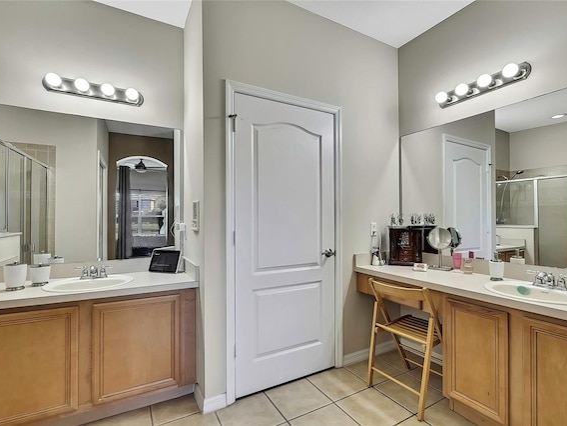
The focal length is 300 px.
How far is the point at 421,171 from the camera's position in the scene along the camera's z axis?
2678mm

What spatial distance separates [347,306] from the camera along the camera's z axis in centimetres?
253

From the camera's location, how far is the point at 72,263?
7.07ft

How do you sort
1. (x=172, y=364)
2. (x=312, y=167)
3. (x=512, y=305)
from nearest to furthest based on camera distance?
(x=512, y=305)
(x=172, y=364)
(x=312, y=167)

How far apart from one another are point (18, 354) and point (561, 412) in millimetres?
2739

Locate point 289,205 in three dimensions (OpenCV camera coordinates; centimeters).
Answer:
(5, -6, 226)

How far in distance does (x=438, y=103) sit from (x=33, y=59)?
3022mm

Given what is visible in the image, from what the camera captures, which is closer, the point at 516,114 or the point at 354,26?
the point at 516,114

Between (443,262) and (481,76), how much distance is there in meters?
1.45

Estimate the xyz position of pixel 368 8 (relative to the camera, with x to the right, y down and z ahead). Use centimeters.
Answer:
(67, -160, 232)

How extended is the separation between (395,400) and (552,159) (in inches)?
74.5

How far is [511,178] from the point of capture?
209 cm

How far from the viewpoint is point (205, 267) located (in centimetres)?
193

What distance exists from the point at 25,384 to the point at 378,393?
216cm

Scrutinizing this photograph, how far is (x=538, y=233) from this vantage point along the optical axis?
6.39ft

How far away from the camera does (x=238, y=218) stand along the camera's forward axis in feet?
6.72

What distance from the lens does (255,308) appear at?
211 cm

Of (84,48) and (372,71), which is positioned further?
(372,71)

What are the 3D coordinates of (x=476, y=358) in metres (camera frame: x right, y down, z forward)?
(1.11, 0.84, 1.70)

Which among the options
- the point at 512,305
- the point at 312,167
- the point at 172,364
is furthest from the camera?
the point at 312,167

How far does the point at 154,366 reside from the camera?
6.40ft

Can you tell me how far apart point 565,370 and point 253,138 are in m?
2.11

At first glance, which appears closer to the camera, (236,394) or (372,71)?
(236,394)
